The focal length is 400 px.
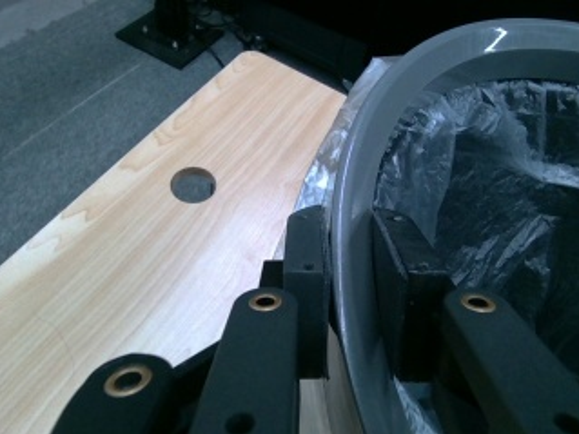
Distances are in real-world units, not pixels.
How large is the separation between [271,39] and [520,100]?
5.007ft

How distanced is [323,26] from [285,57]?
0.765 feet

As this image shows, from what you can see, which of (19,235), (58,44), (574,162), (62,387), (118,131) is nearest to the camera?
(574,162)

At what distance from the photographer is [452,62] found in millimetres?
160

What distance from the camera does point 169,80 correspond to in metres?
1.445

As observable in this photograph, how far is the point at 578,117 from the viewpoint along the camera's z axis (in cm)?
19.0

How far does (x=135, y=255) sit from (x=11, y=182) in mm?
996

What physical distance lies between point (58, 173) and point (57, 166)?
2.8 centimetres

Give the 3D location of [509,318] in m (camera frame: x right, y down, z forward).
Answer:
(0.037, 0.017, 0.065)

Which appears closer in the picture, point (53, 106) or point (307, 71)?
point (53, 106)

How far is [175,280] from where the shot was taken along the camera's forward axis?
1.259 feet

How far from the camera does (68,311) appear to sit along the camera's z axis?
35.6 cm

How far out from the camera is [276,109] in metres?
0.525

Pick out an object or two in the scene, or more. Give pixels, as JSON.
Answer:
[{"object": "ring", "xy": [509, 55]}]

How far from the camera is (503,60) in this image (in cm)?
16.9

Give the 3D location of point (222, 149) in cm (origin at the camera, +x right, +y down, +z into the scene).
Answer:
(-7.9, -8.0, 47.7)

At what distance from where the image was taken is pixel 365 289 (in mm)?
92

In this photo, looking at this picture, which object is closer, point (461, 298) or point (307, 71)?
point (461, 298)
